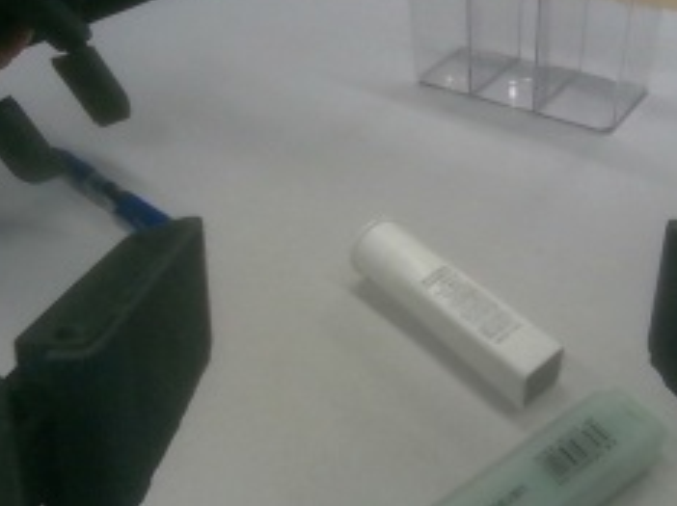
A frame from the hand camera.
Query: Estimate the white tube near [455, 307]'s real width, not how big it looks in the image. Reply in plain English.
Result: Approximately 2.2 cm.
Query: Would you say the white tube near [455, 307] or the green highlighter near [528, 478] is farther from the camera? Reply in plain English.
Result: The white tube, I'd say.
Query: How far from the camera would you say the pen near [114, 200] is? Reply in plain English.
Result: Maybe 31.3 cm.
Query: real length of the white tube near [455, 307]? Reply in plain English.
Result: Looks like 8.8 cm.
